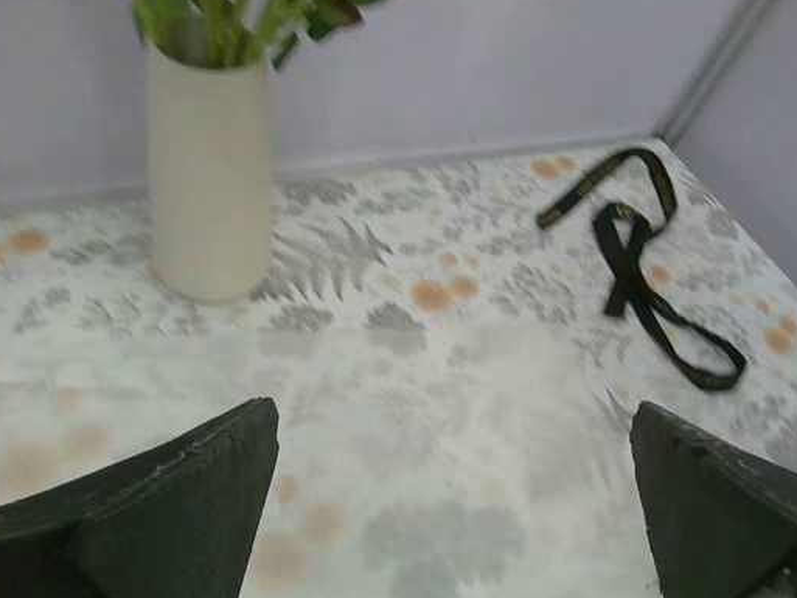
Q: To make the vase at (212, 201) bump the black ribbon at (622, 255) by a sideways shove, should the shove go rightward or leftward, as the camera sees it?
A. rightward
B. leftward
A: A. rightward
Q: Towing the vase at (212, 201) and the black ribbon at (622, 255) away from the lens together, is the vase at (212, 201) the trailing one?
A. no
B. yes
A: B. yes
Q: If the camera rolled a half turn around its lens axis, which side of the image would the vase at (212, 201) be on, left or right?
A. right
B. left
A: A. right
